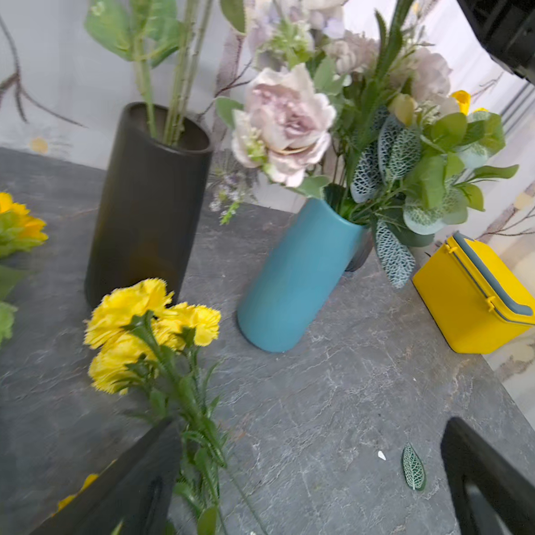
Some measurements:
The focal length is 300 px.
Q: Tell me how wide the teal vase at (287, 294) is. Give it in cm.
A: 8.2 cm.
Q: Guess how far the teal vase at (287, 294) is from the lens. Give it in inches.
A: 13.5 in.
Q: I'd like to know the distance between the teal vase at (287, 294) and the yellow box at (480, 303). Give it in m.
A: 0.447 m.
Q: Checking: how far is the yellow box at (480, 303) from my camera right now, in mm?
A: 595 mm.
